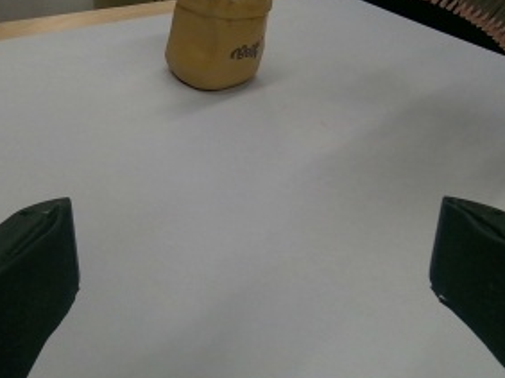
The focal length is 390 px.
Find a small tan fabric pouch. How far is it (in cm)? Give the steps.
Pixel: (219, 34)
Endpoints: (172, 22), (263, 38)
Span in the image = sqrt((263 - 172)**2 + (38 - 22)**2) = 92 px
Real span ~ 7.5 cm
Depth = focal length * real span / span in the image = 390 * 7.5 / 92 = 31.8 cm
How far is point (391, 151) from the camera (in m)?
0.294
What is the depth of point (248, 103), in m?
0.321
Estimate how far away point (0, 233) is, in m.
0.072
